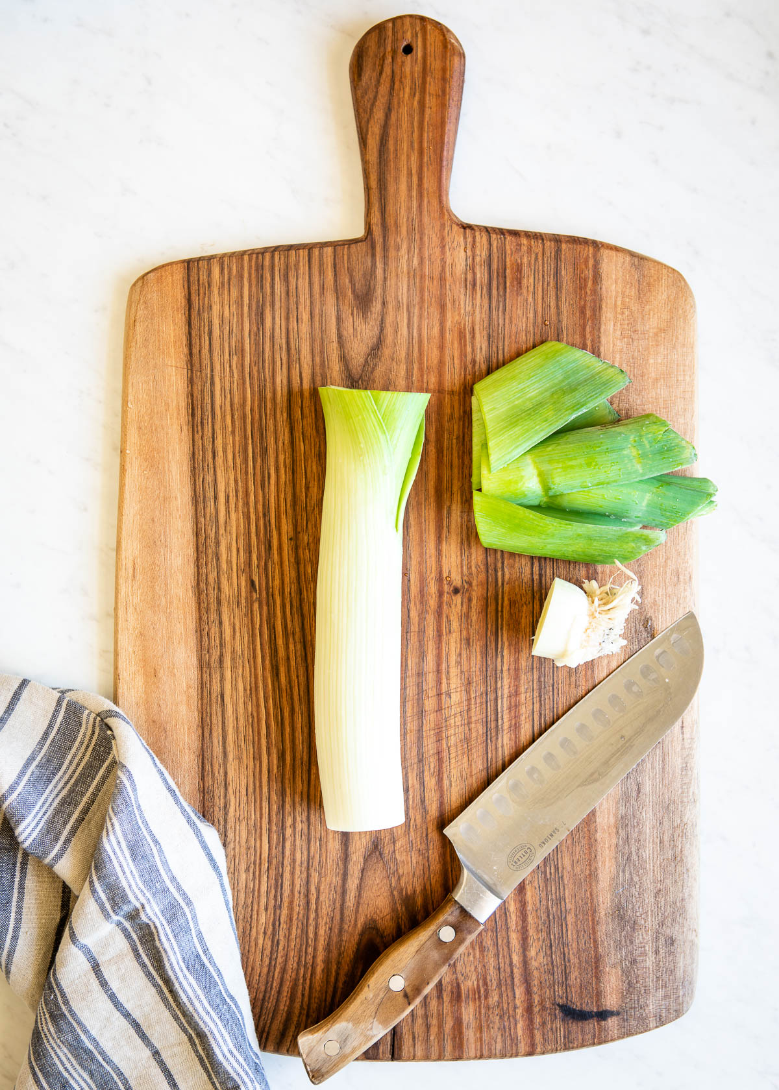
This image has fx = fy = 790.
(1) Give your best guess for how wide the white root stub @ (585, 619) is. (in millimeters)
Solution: ~46 millimeters.
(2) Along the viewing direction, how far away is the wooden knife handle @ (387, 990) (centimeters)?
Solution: ~38.7 centimeters.
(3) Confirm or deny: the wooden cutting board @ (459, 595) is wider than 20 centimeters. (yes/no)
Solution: Yes.
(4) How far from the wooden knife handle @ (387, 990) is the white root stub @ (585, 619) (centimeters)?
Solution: ~20.6 centimeters.
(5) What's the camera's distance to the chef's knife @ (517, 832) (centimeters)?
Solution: ~40.1 centimeters.
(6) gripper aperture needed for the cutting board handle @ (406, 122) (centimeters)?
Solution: ~5.2 centimeters.
